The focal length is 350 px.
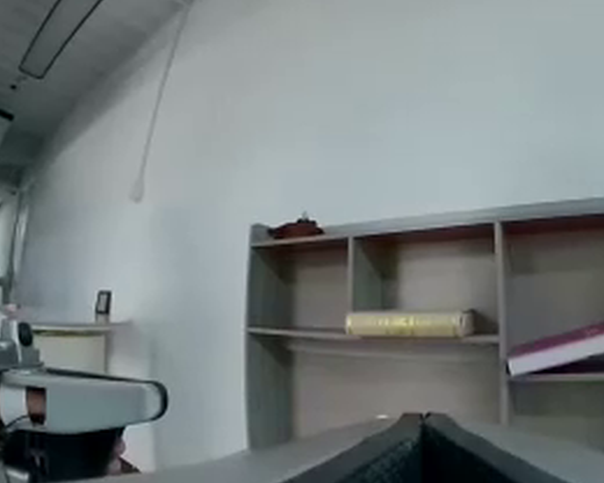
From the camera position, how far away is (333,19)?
1131 mm

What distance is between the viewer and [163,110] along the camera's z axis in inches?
70.39

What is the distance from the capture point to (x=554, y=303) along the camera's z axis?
1.834 ft

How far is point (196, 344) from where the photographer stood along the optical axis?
4.135 ft

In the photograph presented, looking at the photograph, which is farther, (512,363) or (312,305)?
(312,305)

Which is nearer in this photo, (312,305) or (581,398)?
(581,398)

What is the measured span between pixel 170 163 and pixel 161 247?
0.371 m

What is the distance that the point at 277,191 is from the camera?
1.114m

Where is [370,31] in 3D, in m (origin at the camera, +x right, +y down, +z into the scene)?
(0.179, -0.666, 1.006)

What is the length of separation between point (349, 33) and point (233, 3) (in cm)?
91.5

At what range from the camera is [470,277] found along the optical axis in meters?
0.681

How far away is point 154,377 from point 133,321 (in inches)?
11.53

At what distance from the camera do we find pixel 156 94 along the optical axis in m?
1.904

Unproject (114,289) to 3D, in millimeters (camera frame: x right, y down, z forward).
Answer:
(-940, 228, 1776)

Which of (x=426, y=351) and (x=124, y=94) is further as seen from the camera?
(x=124, y=94)

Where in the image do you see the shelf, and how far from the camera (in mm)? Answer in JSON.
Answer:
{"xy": [454, 340], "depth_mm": 554}

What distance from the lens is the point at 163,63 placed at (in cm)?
196.5

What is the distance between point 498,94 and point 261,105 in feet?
2.730
